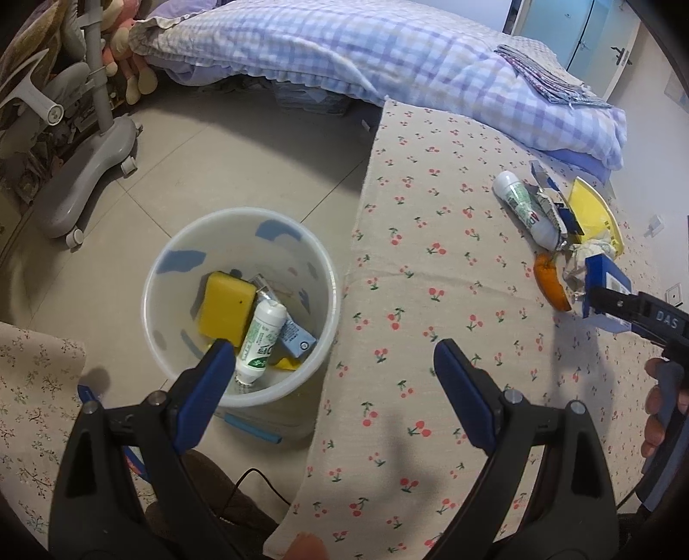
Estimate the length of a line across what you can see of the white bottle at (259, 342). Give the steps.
Physical size ~ 3.5 cm
Edges: (245, 337), (273, 348)
Apparent size = sqrt((273 - 245)**2 + (348 - 337)**2) = 30 px
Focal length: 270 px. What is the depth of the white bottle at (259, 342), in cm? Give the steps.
Depth = focal length * physical size / apparent size = 270 * 3.5 / 30 = 31.5 cm
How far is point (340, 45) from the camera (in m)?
0.404
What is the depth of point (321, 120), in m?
0.811
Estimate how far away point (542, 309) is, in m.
0.205
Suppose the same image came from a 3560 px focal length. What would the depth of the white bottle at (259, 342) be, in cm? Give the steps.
Depth = focal length * physical size / apparent size = 3560 * 3.5 / 30 = 415.3 cm
